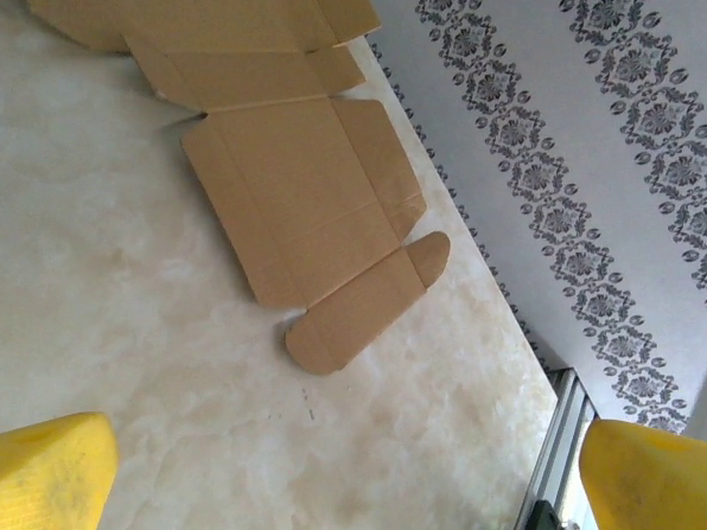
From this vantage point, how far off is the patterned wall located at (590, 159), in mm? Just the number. 522
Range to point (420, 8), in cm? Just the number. 55.9
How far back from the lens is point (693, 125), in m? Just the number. 0.463
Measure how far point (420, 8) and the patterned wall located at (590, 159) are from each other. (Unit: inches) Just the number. 10.5
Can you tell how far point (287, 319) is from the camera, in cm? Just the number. 31.7
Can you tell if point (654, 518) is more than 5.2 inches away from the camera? No
